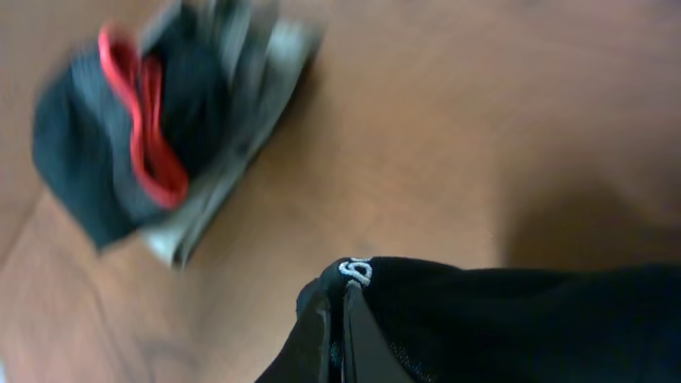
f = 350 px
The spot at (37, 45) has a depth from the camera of 631 mm.
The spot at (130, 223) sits 323 mm from the camera.
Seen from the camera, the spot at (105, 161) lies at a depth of 331 mm.
